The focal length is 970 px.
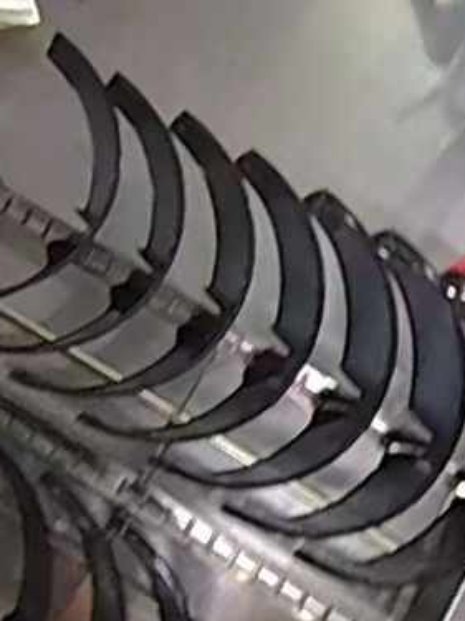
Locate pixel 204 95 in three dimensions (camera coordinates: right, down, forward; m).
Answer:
(-0.017, -0.127, 0.566)

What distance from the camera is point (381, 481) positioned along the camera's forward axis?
474 millimetres

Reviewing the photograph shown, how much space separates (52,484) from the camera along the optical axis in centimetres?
45.4

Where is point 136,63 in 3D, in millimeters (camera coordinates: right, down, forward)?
(-56, -145, 557)

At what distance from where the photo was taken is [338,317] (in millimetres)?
477

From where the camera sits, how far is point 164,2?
0.56 m

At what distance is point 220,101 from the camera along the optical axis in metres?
0.57

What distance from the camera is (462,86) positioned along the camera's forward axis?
26.93 inches

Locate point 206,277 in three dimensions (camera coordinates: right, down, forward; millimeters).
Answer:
(-13, -17, 476)

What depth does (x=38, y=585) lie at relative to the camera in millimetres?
450

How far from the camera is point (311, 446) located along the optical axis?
0.47 meters

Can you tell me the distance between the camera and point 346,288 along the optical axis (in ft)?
1.55
